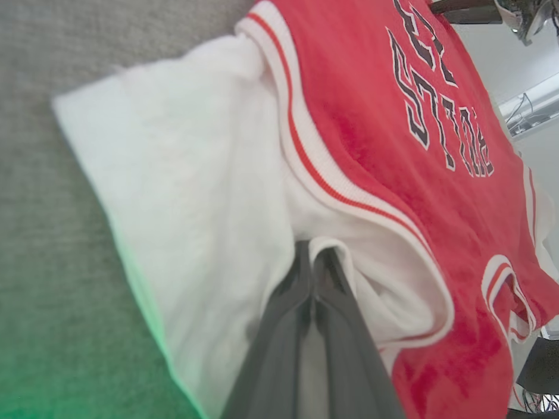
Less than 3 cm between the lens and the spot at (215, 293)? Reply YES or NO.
NO
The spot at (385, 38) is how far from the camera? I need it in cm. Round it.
15 cm
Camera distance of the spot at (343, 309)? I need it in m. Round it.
0.07 m
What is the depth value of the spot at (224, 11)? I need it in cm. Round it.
9 cm
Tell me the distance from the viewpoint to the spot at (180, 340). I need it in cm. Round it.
6 cm
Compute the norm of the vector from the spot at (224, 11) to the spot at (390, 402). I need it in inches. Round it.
4 in
